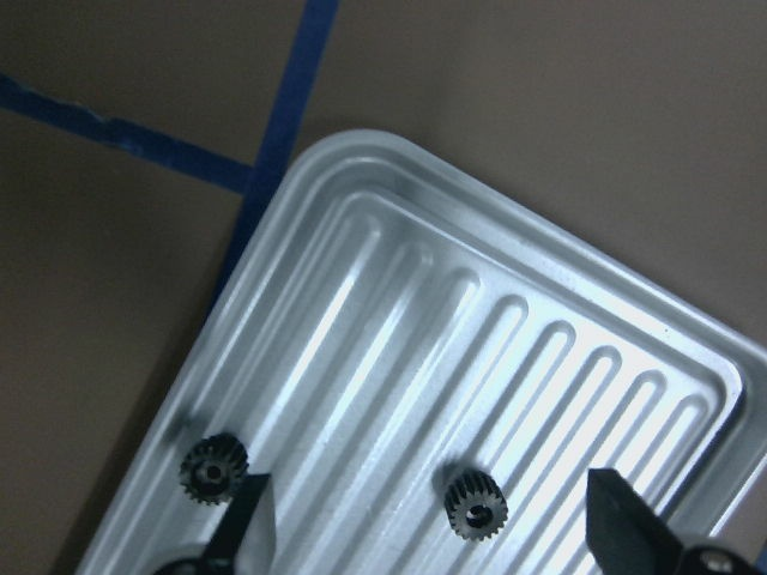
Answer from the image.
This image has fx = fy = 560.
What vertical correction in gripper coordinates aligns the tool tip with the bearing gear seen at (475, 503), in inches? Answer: 0.9 down
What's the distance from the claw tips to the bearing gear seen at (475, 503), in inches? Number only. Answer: 1.8
